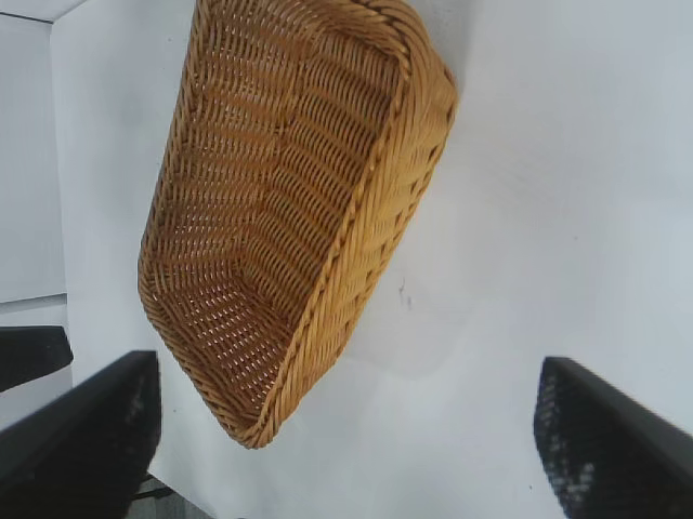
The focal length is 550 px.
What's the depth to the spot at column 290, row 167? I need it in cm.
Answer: Roughly 41.6 cm.
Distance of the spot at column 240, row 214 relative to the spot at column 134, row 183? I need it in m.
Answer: Roughly 0.188 m.
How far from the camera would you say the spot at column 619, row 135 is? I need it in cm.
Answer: Roughly 27.0 cm.
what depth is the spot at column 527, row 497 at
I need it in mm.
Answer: Roughly 312 mm.
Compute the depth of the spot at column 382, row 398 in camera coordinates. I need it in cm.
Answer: Roughly 37.4 cm.
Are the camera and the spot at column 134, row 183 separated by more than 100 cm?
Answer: No.
